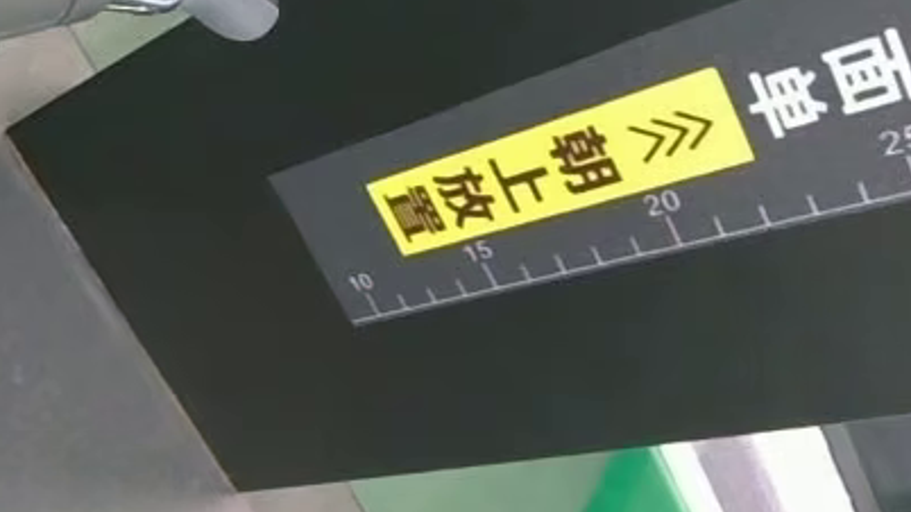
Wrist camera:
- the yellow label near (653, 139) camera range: 181 millimeters.
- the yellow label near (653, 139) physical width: 19 millimeters.
